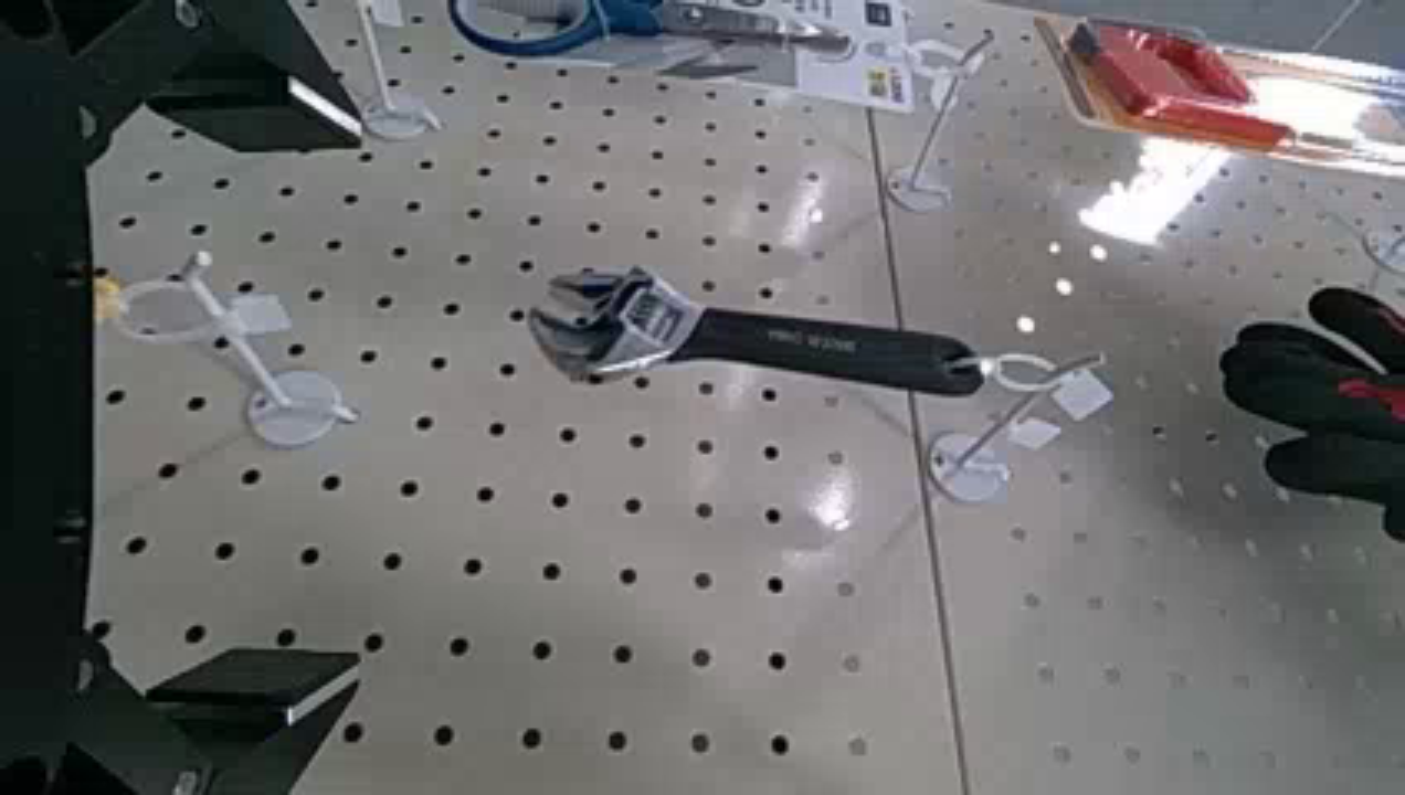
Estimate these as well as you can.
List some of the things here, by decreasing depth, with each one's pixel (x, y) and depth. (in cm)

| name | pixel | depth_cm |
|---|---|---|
| white pegboard hook | [909, 187] | 40.8 |
| white pegboard hook | [395, 114] | 37.0 |
| red tool in package | [1151, 74] | 34.5 |
| white pegboard hook | [965, 468] | 32.2 |
| white pegboard hook | [299, 409] | 28.3 |
| black glove | [1350, 412] | 26.1 |

